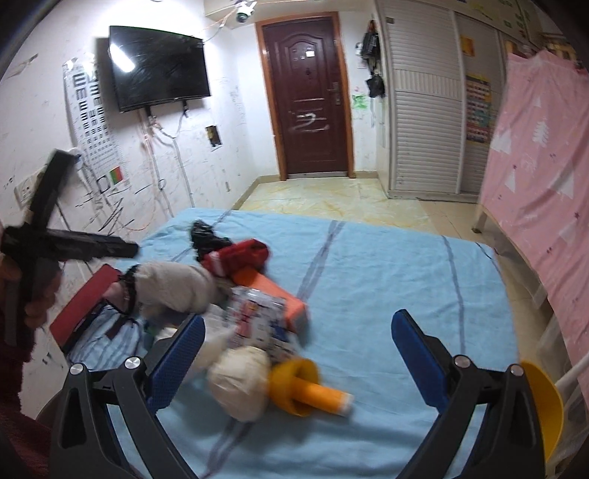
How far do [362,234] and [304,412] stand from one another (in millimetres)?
240

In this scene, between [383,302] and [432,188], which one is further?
[432,188]

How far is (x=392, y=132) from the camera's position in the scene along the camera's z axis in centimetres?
168.9

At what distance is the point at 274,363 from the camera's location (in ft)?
0.480

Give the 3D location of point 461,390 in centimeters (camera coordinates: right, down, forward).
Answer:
(5.2, 4.6, 4.5)

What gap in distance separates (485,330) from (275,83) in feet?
8.906

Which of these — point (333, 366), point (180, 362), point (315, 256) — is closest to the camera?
point (180, 362)

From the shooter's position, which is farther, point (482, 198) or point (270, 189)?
point (270, 189)

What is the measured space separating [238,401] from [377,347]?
121mm

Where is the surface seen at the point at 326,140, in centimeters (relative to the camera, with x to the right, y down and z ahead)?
(35.7, -113.6, 242.8)

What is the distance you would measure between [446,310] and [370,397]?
0.119 metres

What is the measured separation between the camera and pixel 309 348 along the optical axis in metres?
0.179

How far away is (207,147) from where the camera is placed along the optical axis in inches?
64.91

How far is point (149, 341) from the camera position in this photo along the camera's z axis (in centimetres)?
16.7

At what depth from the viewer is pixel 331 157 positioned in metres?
2.533

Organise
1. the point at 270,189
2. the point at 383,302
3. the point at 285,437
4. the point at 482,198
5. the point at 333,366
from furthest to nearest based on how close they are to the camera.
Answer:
1. the point at 270,189
2. the point at 482,198
3. the point at 383,302
4. the point at 333,366
5. the point at 285,437

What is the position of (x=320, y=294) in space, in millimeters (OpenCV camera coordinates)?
(27, 57, 231)

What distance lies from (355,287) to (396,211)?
5.935 feet

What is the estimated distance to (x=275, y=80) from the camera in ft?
6.878

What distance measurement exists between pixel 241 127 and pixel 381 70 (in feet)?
5.078

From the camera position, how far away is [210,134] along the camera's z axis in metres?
1.679

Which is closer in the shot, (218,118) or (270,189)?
(218,118)

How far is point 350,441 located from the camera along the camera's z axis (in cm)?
10.6
